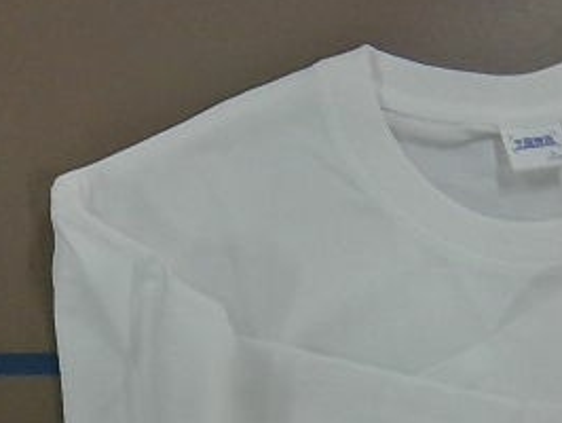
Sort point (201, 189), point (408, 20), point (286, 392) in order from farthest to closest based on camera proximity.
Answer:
point (408, 20), point (201, 189), point (286, 392)

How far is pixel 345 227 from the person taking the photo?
0.462 metres

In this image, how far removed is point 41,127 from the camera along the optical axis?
1.531ft

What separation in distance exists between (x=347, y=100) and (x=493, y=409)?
16.0 cm

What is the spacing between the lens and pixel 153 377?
426 mm

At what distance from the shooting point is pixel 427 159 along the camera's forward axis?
1.567 feet

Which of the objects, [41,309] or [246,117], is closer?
[41,309]

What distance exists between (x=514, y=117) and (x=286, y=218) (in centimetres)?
12.1

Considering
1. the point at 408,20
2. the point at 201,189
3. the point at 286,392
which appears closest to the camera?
the point at 286,392

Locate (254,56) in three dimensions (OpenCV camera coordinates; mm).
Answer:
(-13, -74, 490)

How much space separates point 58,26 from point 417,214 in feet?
0.640

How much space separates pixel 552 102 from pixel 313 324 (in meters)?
0.160

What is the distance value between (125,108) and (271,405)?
0.158 metres

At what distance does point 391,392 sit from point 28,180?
0.635 ft

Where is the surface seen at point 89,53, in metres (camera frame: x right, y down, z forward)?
(-0.093, -0.076, 0.481)

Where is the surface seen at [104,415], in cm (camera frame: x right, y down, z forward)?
(-7.7, 8.9, 41.9)

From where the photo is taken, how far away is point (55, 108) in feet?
1.544

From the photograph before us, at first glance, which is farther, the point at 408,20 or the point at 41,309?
the point at 408,20

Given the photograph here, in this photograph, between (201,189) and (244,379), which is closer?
(244,379)

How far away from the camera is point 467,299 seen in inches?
17.91

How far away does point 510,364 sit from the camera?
44.5 cm

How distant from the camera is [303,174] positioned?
46.9 centimetres

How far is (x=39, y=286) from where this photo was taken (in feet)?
1.449
